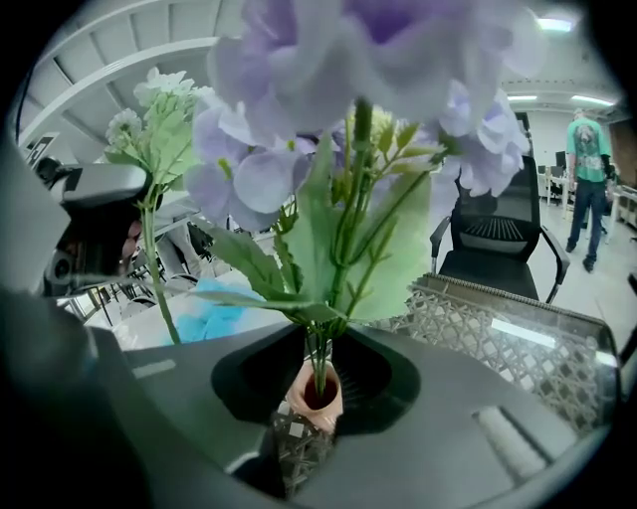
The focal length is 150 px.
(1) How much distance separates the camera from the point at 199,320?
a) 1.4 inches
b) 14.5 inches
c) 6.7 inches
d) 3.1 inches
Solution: b)
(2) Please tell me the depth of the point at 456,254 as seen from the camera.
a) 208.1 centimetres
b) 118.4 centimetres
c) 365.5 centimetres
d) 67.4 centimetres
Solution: d)
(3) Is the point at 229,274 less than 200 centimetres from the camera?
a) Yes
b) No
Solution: a)
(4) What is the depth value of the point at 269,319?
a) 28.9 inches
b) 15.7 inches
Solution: b)
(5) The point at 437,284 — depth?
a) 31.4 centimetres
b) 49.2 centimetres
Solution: a)
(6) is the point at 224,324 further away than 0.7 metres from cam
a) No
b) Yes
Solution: a)
